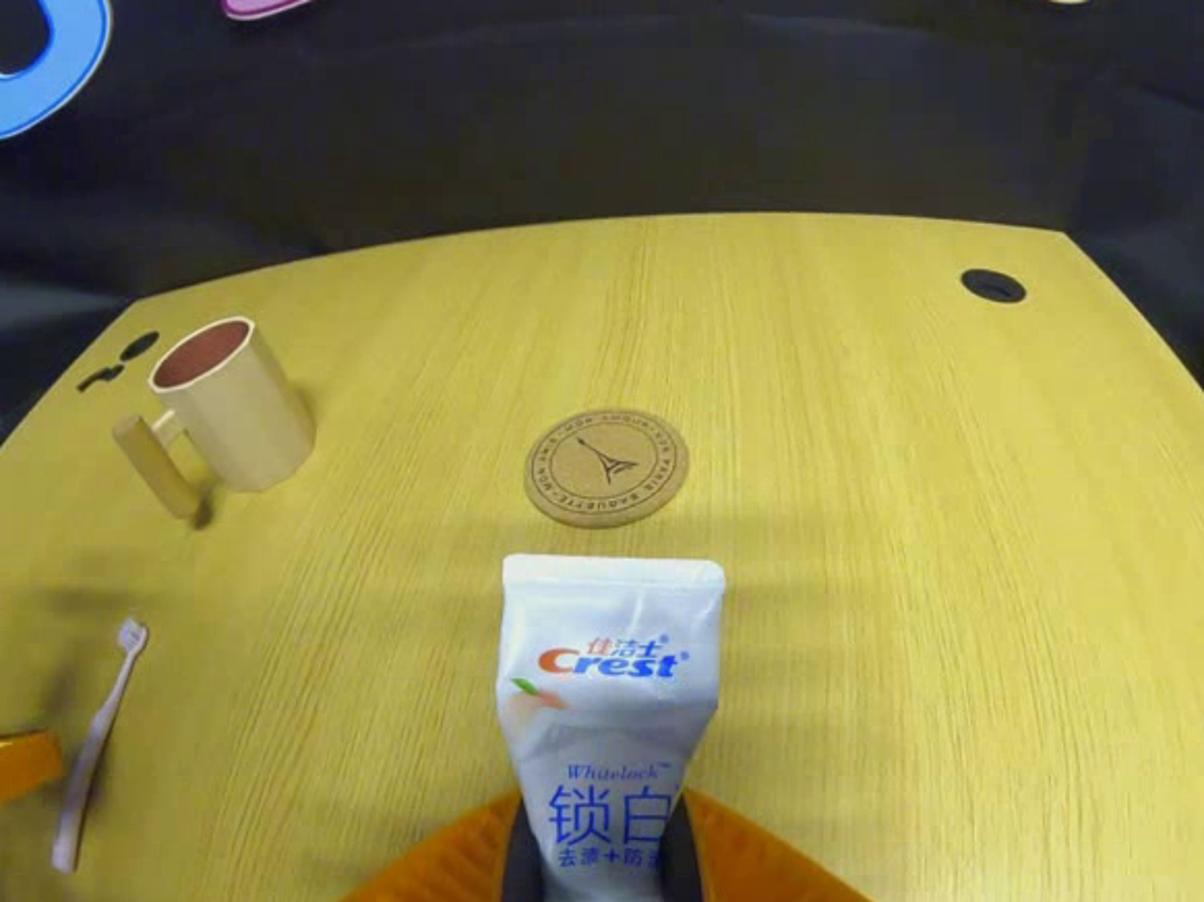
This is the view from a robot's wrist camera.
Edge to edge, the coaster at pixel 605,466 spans 9.0cm.
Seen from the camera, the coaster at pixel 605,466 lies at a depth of 37.3cm.
